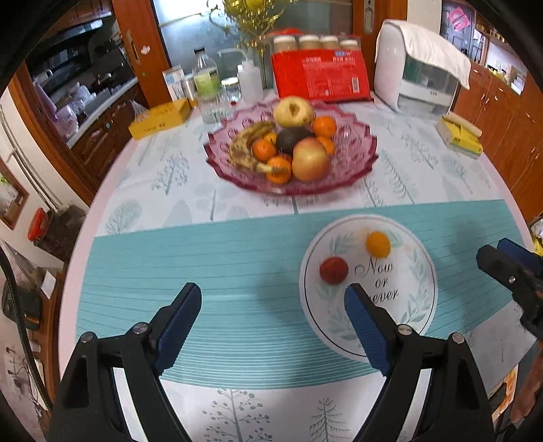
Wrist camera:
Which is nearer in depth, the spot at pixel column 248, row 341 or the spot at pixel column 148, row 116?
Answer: The spot at pixel column 248, row 341.
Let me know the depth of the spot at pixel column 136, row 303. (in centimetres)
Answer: About 24.8cm.
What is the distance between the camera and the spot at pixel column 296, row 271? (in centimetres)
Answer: About 25.8cm.
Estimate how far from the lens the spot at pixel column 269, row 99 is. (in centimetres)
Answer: About 52.6cm.
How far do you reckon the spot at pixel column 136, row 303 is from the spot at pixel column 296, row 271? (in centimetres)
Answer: About 23.5cm.
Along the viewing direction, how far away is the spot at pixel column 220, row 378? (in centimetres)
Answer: About 19.5cm.
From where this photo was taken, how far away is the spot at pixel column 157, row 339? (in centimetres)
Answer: About 6.5cm.
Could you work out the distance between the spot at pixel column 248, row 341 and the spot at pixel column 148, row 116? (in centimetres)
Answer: About 64.0cm.
